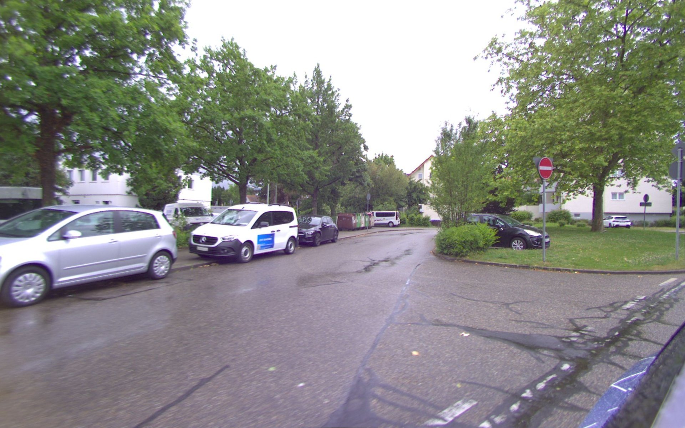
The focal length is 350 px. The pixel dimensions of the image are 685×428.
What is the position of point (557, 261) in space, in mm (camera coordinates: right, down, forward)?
(6161, 1393, 9936)

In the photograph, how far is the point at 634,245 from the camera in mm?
13628

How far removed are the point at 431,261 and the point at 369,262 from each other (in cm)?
194

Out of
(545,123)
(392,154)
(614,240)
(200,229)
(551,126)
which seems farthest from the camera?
(392,154)

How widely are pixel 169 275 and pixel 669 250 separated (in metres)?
15.7

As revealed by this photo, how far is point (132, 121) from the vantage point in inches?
407

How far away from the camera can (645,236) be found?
1736 centimetres

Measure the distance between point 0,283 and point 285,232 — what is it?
27.1ft

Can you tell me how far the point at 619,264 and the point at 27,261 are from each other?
13232 millimetres

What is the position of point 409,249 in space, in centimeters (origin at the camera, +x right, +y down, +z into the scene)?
(305, 160, 1505)

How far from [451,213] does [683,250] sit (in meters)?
7.67

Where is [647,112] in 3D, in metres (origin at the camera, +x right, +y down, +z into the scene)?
(15.71, -4.75, 17.96)

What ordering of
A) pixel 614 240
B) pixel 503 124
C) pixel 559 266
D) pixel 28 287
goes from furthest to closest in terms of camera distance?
pixel 503 124 > pixel 614 240 > pixel 559 266 > pixel 28 287

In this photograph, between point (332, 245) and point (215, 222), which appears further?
point (332, 245)

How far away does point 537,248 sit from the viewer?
1298 centimetres

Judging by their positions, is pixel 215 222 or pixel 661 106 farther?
pixel 661 106

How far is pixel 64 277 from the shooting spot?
20.0ft

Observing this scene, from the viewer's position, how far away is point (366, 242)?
1826 centimetres

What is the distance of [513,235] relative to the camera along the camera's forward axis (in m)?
13.9

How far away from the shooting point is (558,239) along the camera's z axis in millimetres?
16552

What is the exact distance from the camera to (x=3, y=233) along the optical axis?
5869 millimetres

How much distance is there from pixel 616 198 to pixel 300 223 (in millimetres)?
44968

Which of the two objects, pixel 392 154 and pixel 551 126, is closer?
pixel 551 126
